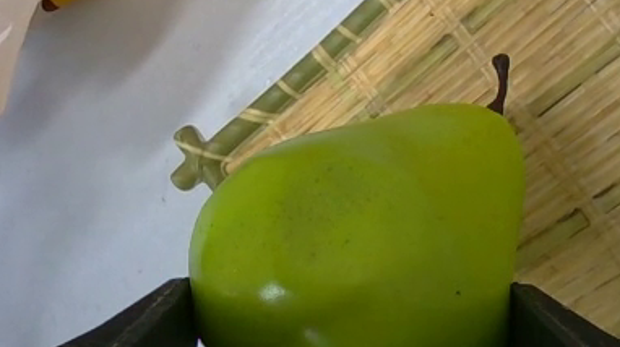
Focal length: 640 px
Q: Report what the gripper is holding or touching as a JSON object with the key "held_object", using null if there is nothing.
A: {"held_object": "green pear"}
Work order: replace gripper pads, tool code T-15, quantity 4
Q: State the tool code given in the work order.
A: T-15
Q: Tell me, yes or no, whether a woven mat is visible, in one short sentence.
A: Yes, a woven mat is visible.
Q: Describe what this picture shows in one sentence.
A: A green pear with a dark stem sits between dark gripper fingers above a woven mat with a green edge, which lies on a pale surface.
